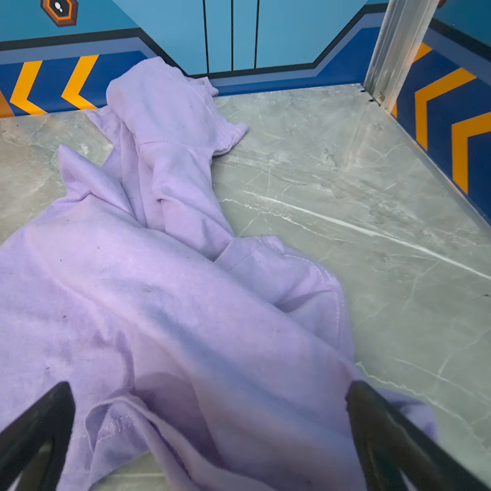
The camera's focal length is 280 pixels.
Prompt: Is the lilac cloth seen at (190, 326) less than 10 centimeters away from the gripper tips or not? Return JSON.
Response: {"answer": true}

